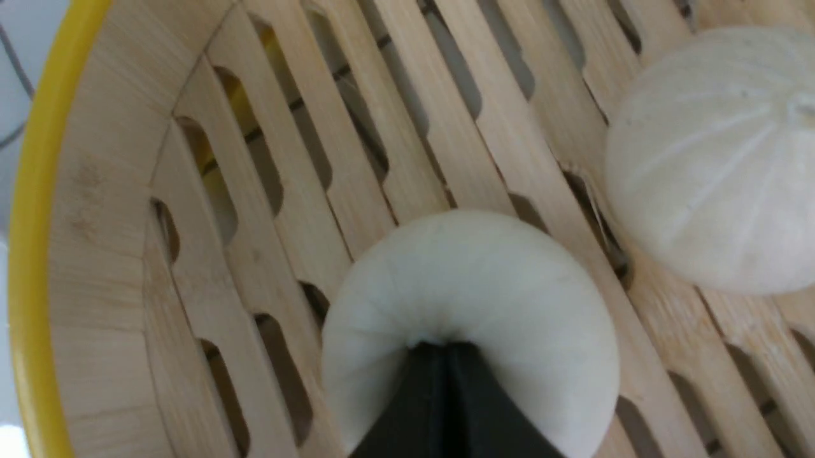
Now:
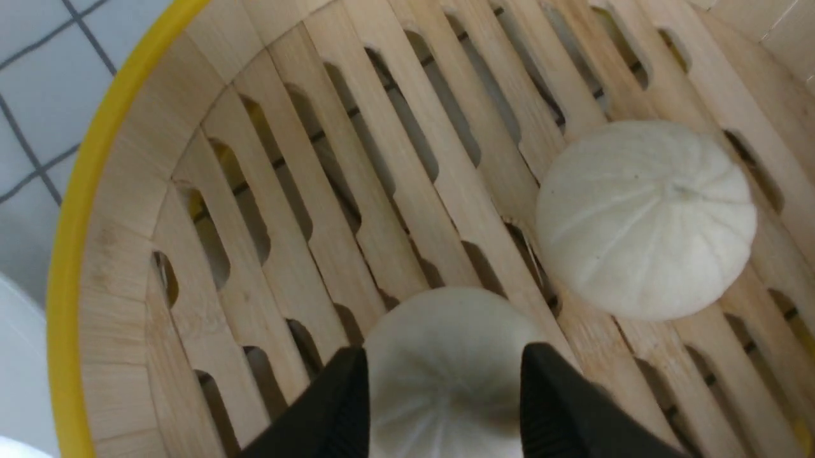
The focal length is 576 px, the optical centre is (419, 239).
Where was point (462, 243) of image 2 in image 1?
[509, 195]
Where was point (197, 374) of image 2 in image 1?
[202, 344]
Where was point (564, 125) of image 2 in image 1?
[639, 45]
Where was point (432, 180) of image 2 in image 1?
[473, 117]
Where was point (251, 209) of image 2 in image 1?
[263, 153]
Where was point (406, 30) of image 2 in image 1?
out of view
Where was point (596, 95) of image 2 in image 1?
[683, 13]
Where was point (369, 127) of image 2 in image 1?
[400, 54]
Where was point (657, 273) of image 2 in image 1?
[770, 227]
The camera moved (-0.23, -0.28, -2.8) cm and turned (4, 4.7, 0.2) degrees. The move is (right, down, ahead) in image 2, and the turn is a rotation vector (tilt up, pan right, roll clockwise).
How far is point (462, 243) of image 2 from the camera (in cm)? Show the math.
Same point in image 1: (509, 195)
Lens distortion: small
With the camera's turn undone = (509, 195) rotated by (-4, -4.7, -0.2) degrees = (461, 235)
Shift in y = 235 - 243 = -8 px, too small to triangulate
Depth ≈ 17.4 cm
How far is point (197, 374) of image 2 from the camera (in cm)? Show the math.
Same point in image 1: (202, 344)
Lens distortion: small
With the camera's turn undone = (202, 344) rotated by (-4, -4.7, -0.2) degrees = (143, 392)
Shift in x = 143 - 197 = -54 px
Pixels from centre = 143 - 419 = -276 px
Depth = (focal length * move right - pixels from centre * move ahead) / shift = (576 * (-0.23) - (-276) * (-2.8)) / (-54) = (-132.48 - 772.8) / (-54) = -905.28 / (-54) = 16.8 cm
